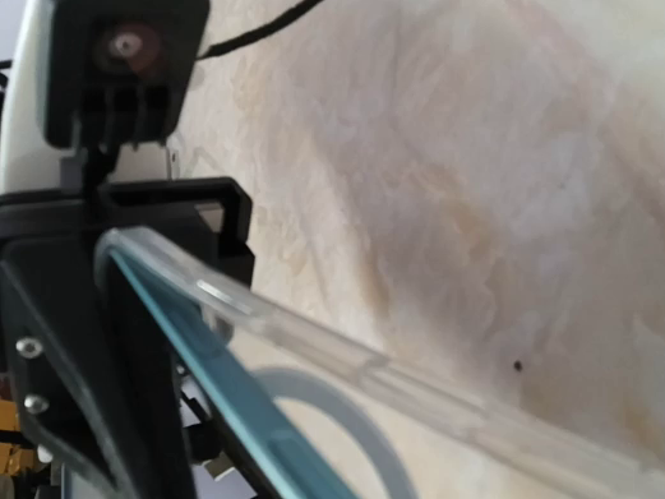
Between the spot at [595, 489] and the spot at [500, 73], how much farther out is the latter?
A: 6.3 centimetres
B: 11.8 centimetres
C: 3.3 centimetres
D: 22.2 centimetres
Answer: A
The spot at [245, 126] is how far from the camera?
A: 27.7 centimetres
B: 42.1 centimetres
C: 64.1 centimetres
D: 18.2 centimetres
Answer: B
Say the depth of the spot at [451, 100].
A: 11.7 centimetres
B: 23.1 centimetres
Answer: B
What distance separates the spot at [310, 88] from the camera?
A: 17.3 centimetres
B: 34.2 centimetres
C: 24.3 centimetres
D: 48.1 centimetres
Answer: B
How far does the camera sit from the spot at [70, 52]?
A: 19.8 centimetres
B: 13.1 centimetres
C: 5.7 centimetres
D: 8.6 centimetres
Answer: B
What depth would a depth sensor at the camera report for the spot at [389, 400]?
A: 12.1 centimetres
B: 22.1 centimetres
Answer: B
